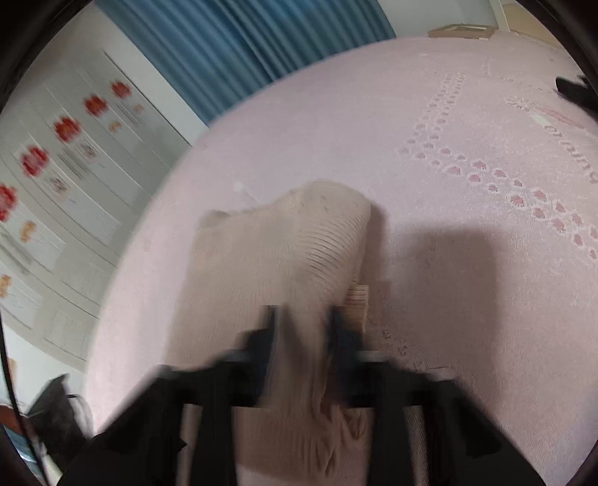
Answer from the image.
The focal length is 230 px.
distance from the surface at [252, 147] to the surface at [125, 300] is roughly 20.6 in
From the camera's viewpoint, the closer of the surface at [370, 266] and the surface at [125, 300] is the surface at [370, 266].
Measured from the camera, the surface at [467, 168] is 7.6 in away.
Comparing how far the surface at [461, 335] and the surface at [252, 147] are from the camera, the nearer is the surface at [461, 335].
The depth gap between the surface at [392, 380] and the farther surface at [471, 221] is 4.1 in.
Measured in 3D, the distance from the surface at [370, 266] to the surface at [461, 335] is 3.9 in.
